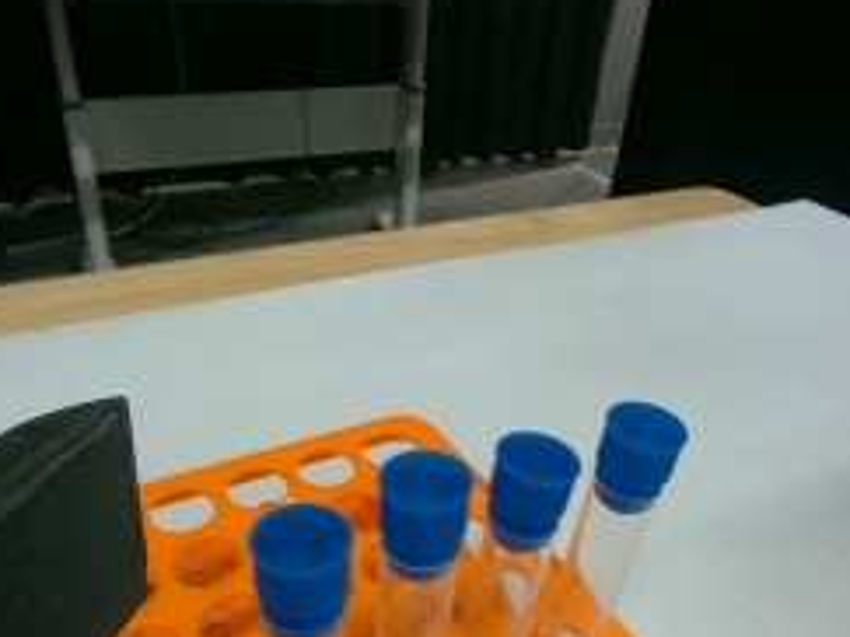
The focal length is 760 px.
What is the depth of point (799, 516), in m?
0.315
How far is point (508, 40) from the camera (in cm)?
236.5
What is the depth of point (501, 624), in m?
0.162
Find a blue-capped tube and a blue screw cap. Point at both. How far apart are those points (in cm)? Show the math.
Blue-capped tube: at (645, 439), depth ≈ 15.0 cm
Blue screw cap: at (536, 470), depth ≈ 14.1 cm
Gap in the image plane ≈ 2.3 cm
Depth gap = 15.0 − 14.1 = 0.9 cm
Distance = √(gap in the image plane² + depth gap²) = √(2.3² + 0.9²) = 2.5 cm
